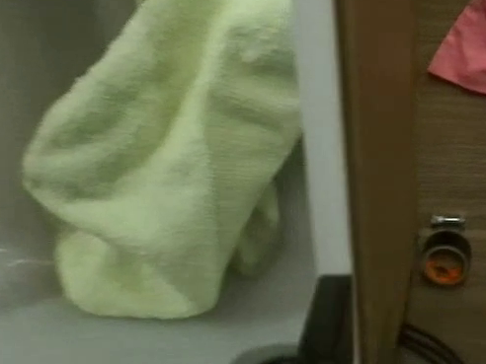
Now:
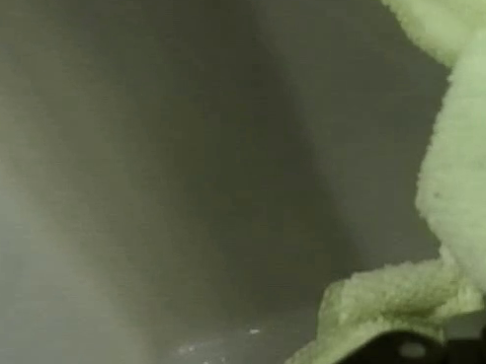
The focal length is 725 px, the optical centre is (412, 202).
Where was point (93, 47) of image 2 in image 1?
out of view
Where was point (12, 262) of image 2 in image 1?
out of view
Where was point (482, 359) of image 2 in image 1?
on the gripper
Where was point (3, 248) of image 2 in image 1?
out of view
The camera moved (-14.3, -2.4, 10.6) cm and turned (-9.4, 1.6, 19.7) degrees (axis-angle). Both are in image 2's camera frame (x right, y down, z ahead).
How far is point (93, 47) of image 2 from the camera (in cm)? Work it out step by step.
Match in image 1: out of view, so can't triangulate
Depth by eye ≈ 23.7 cm
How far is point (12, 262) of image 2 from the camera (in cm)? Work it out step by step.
Match in image 1: out of view, so can't triangulate
Depth by eye ≈ 26.0 cm
